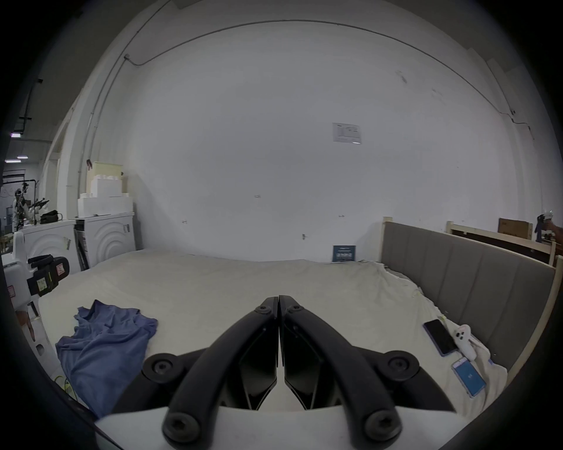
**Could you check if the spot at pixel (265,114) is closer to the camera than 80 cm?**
no

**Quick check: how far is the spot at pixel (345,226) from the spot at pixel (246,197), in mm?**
roughly 761 mm

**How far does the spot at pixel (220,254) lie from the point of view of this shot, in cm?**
roughly 125.9 cm

